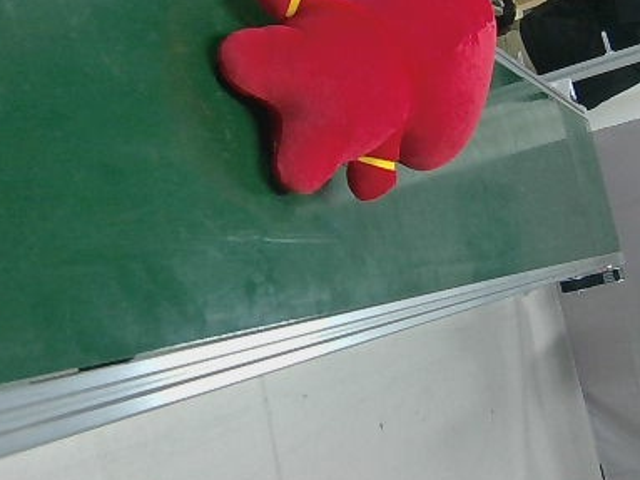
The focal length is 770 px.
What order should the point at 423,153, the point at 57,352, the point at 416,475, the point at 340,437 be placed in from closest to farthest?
the point at 57,352 < the point at 423,153 < the point at 340,437 < the point at 416,475

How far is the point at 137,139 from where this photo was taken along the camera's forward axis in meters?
0.314

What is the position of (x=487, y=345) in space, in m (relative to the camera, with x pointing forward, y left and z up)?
(1.245, -0.270, -0.170)

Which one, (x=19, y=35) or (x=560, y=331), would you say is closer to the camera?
(x=19, y=35)

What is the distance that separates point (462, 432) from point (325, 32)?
31.95 inches

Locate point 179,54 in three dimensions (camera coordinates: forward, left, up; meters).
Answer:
(0.351, 0.064, 0.084)

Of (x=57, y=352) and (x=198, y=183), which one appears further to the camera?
(x=198, y=183)

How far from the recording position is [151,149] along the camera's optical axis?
320 mm

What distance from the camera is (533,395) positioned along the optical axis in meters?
1.411

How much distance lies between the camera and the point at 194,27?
0.366 meters

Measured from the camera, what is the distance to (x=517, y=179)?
0.861 m

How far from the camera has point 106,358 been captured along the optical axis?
0.915 feet

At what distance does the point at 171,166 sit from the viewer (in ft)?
1.082

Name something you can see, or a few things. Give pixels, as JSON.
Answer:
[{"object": "plush toy", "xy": [365, 64]}]

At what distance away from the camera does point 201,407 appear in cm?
63.7

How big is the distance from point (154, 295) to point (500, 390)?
1042 millimetres

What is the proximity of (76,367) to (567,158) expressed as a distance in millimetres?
1015

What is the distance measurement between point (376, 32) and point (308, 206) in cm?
10.1
